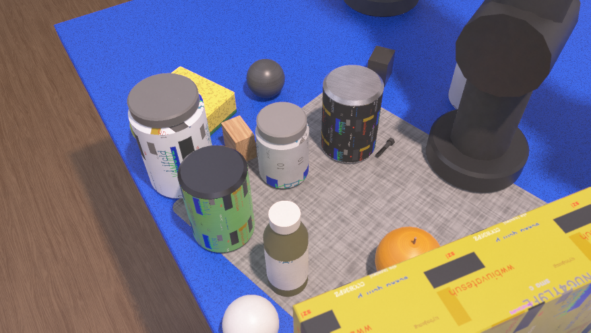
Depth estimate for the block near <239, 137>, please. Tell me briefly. The depth is 67.6 centimetres.
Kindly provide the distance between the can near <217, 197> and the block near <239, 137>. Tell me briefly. It's about 15.8 centimetres.
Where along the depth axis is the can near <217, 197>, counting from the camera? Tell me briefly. Looks like 53.4 centimetres.
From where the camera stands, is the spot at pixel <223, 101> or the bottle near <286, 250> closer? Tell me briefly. The bottle near <286, 250> is closer to the camera.
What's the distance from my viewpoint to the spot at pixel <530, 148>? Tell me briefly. Approximately 71.5 centimetres.
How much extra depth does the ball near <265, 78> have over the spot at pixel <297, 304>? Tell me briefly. Depth difference is 48.0 centimetres.
